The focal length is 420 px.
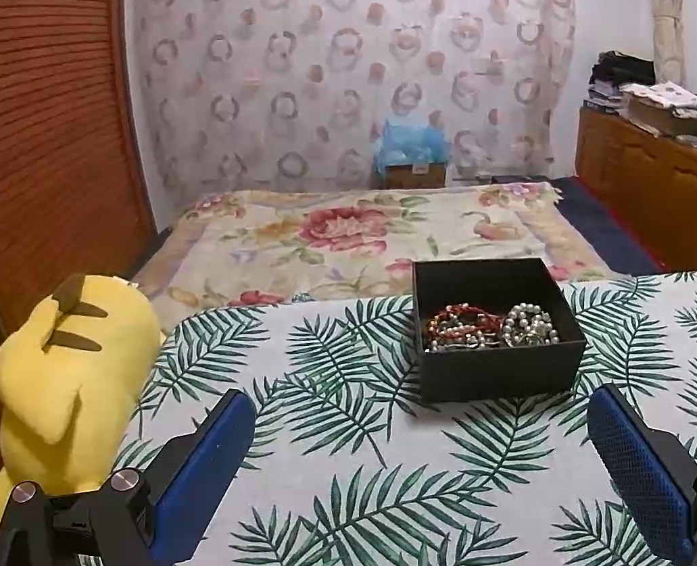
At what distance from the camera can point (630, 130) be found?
5.075 feet

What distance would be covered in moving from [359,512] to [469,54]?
216.2 centimetres

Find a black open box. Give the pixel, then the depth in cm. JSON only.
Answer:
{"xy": [495, 375], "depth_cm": 29.4}

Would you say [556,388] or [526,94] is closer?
[556,388]

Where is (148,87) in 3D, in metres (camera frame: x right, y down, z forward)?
(-1.131, -1.026, 1.893)

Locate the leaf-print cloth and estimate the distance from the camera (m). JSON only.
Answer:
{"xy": [396, 504], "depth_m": 0.247}

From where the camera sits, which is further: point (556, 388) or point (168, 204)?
point (168, 204)

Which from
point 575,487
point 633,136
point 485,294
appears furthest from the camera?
point 633,136

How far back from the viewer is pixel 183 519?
0.07m

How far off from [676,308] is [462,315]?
26.1cm

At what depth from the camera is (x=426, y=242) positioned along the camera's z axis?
45.75 inches

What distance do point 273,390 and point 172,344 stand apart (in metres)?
0.14

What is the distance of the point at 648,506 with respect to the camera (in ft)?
0.20

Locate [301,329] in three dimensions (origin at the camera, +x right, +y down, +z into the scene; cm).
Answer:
(-4.8, 4.6, 41.2)

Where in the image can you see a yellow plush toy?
[65,389]

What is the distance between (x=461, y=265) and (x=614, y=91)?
2.05 metres

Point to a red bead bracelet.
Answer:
(460, 319)

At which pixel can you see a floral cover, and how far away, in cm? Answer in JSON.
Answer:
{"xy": [355, 233], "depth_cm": 124.0}

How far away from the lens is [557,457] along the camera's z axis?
0.25 meters

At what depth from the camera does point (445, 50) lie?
6.068 feet

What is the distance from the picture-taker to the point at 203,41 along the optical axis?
5.878ft

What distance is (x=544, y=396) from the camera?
303mm
